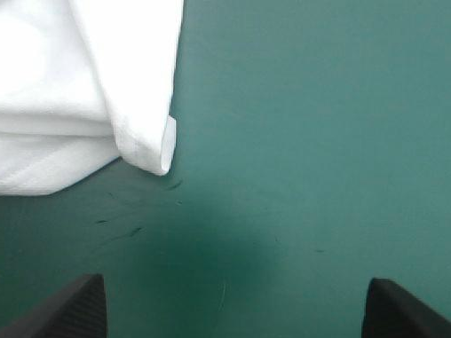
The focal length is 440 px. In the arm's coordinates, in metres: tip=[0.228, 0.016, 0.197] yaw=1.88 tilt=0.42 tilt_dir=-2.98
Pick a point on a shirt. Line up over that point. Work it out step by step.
Shirt: pixel (139, 132)
Going straight down, the gripper lands at: (217, 261)
Error right in the image ≈ -0.043 m
Error up in the image ≈ 0.067 m
Image right, in the arm's axes = (cos(yaw), sin(yaw)) = (cos(1.88), sin(1.88)) = (-0.304, 0.953)
Image up, in the arm's axes = (-sin(yaw), cos(yaw)) = (-0.953, -0.304)
Move = error right · image right + error up · image up = -0.043 · (-0.304, 0.953) + 0.067 · (-0.953, -0.304) = (-0.051, -0.061) m
Target = tip + move = (0.228, 0.016) + (-0.051, -0.061) = (0.177, -0.045) m
Distance to move = √((-0.051)² + (-0.061)²) = 0.080 m
Already lined up (within 0.02 m)? 0.080 ≥ 0.02, so no
